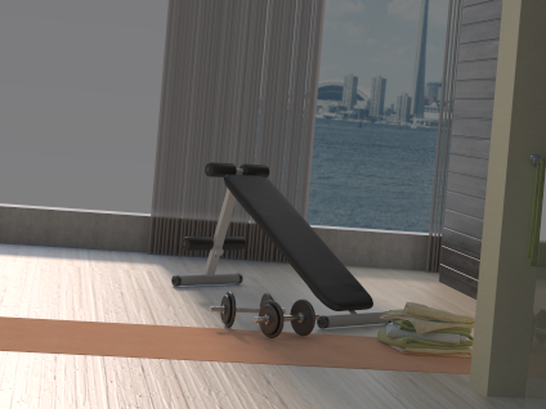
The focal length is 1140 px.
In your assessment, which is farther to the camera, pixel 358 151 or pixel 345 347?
pixel 358 151

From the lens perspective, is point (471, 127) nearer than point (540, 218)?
No

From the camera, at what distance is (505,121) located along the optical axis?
15.1 ft

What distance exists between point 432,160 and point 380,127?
203 cm

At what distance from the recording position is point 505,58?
4638mm

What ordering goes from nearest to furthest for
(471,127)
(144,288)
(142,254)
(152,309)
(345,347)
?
(345,347)
(152,309)
(144,288)
(471,127)
(142,254)

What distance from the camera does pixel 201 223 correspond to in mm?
8085

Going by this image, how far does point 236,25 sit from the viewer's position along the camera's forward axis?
800cm

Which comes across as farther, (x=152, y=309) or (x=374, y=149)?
(x=374, y=149)

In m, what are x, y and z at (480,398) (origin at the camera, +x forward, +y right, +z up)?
(4.59, 0.82, -0.76)

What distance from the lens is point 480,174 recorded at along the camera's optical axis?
728 cm

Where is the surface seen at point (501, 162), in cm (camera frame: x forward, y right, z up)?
(461, 92, 17)

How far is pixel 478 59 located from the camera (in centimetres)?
744

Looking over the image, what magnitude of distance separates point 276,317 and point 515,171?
138 cm

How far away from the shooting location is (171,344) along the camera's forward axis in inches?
200

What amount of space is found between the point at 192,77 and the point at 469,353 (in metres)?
3.43

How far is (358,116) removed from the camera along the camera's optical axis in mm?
38216

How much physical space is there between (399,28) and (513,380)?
33753 millimetres

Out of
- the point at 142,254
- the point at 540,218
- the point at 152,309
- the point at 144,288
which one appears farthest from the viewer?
the point at 142,254

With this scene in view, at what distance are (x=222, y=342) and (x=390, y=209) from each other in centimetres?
3305

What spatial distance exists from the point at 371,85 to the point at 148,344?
33.5 meters

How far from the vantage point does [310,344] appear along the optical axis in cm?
536

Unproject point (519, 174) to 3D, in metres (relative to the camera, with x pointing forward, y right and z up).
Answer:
(4.57, 0.98, 0.12)
